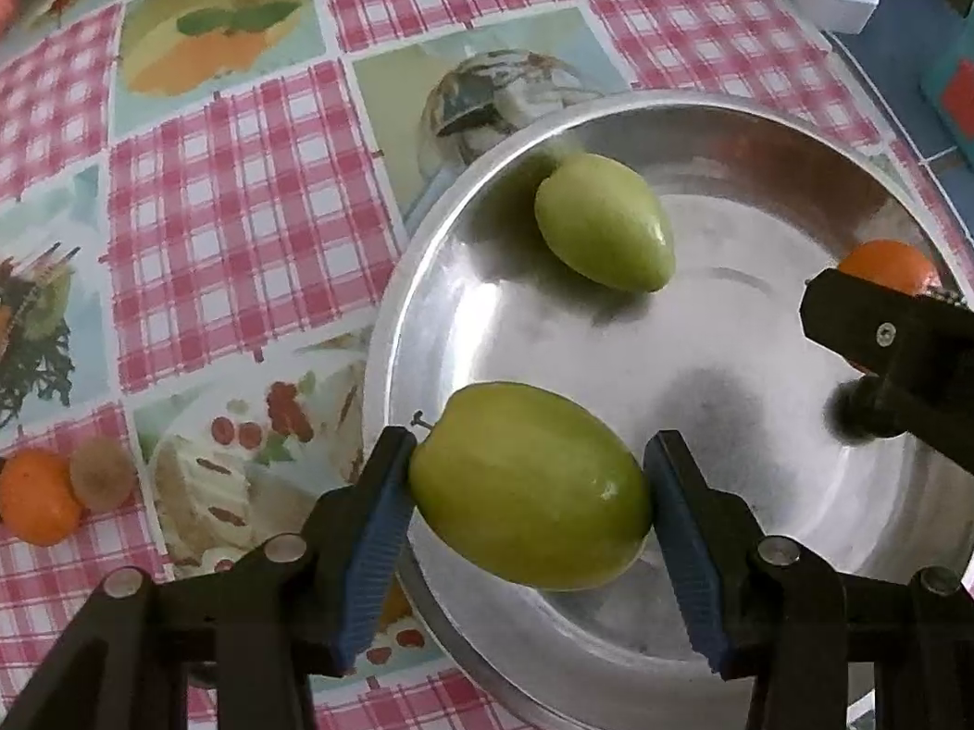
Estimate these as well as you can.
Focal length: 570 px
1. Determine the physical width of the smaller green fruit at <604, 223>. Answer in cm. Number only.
5.2
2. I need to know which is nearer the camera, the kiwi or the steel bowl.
kiwi
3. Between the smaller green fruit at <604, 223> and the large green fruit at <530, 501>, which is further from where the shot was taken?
smaller green fruit
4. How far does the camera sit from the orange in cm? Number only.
12.2
